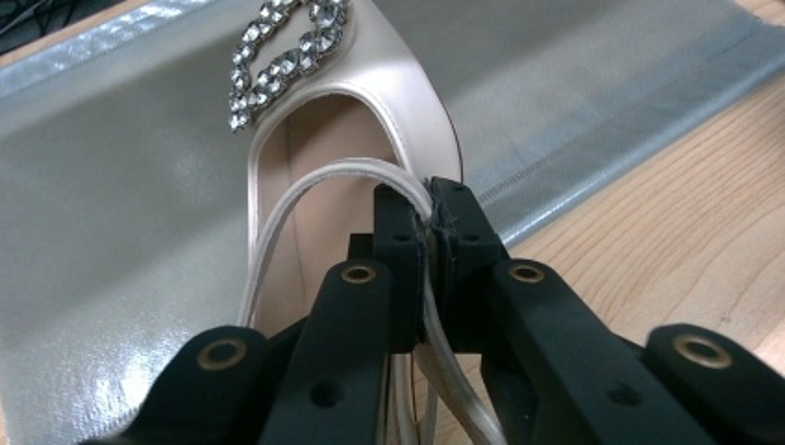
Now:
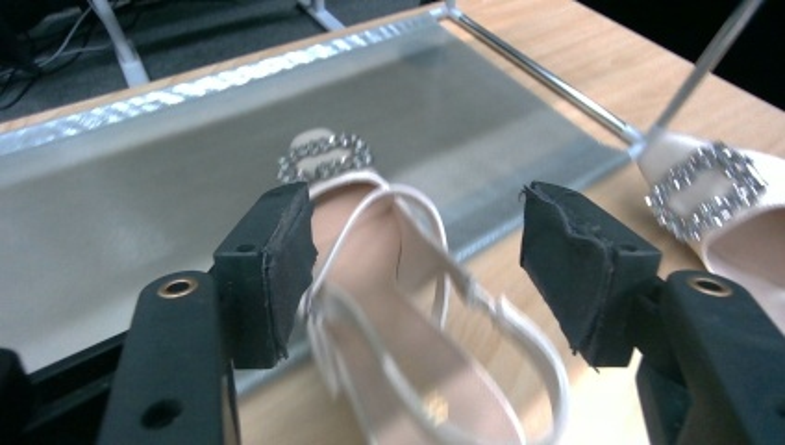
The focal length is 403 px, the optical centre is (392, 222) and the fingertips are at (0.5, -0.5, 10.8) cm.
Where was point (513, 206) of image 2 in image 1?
[628, 131]
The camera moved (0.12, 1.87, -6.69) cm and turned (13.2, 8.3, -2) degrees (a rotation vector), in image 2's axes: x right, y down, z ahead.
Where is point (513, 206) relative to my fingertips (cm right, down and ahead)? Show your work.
In image 1: (628, 131)
Lens distortion: small
Without the rotation = (628, 131) rotated by (-13.2, -8.3, 2) degrees = (552, 235)
Disparity in x = 552 - 513 = 39 px
Pixels from centre = 552 - 392 = 160 px
Depth = (focal length * move right - pixels from centre * move ahead) / disparity = (403 * 0.12 - 160 * (-6.69)) / 39 = (48.36 - (-1070.4)) / 39 = 1118.76 / 39 = 28.7 cm
Right of the camera = (x - centre x) * depth / focal length = (513 - 392) * 28.7 / 403 = 8.6 cm
Down from the camera = (y - centre y) * depth / focal length = (206 - 222) * 28.7 / 403 = -1.1 cm
Offset = (right, down, depth) - fingertips = (8.6, -1.1, 28.7) - (0.5, -0.5, 10.8) = (8.1, -0.6, 17.9) cm
Would closing now pinch that exact spot? no
